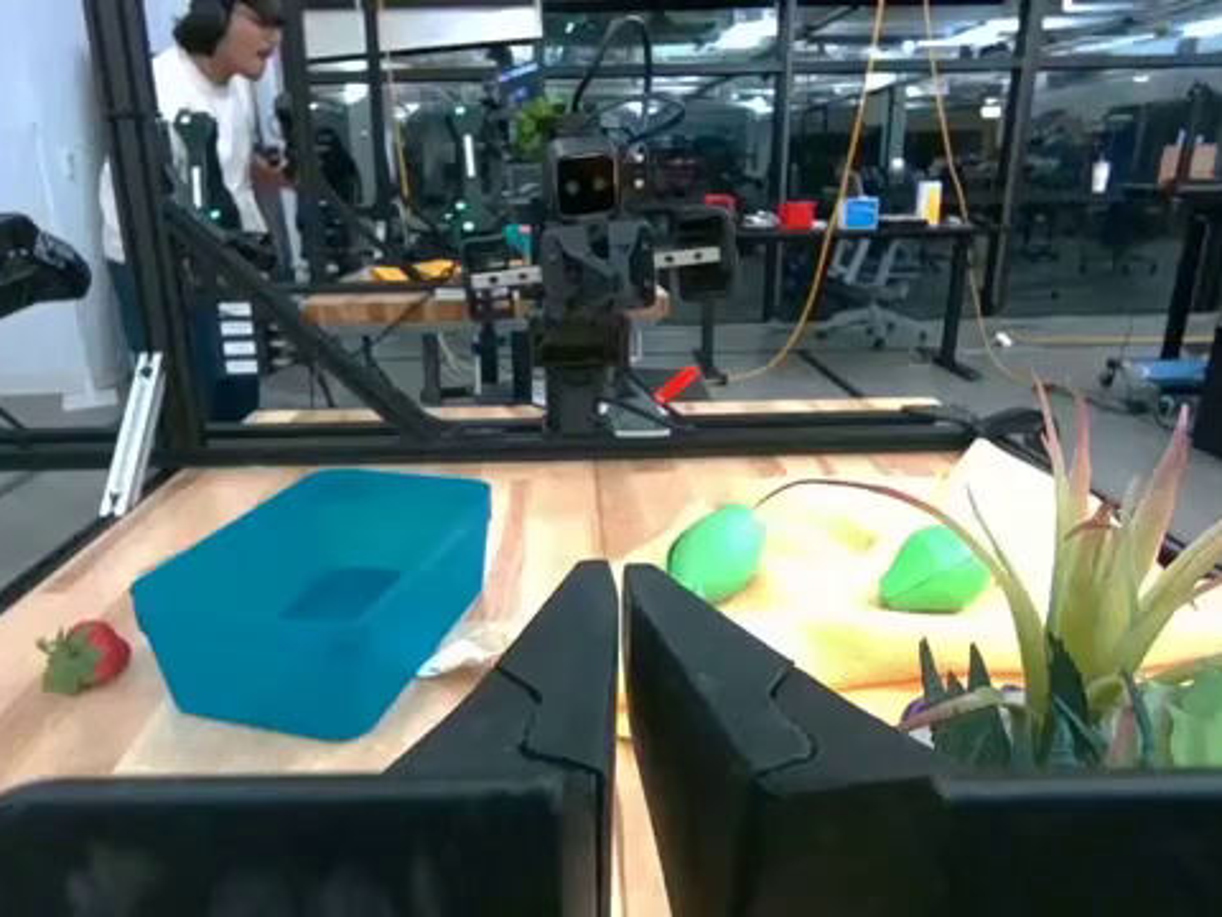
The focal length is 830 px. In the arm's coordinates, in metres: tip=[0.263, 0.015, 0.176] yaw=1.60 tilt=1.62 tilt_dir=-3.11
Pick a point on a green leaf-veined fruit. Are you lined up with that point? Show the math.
Green leaf-veined fruit: pixel (711, 561)
Going straight down, the gripper lands: below the picture
Error right in the picture ≈ 0.071 m
Error up in the picture ≈ 0.340 m
Picture right, in the arm's axes = (cos(yaw), sin(yaw)) = (cos(1.60), sin(1.60)) = (-0.029, 1.000)
Picture up, in the arm's axes = (-sin(yaw), cos(yaw)) = (-1.000, -0.029)
Move = error right * picture right + error up * picture up = 0.071 * (-0.029, 1.000) + 0.340 * (-1.000, -0.029) = (-0.342, 0.061) m
Goal = tip + move = (0.263, 0.015) + (-0.342, 0.061) = (-0.079, 0.076) m
Length of the move = sqrt((-0.342)^2 + 0.061^2) = 0.347 m
Lined up (within 0.02 m)? 0.347 >= 0.02, so no
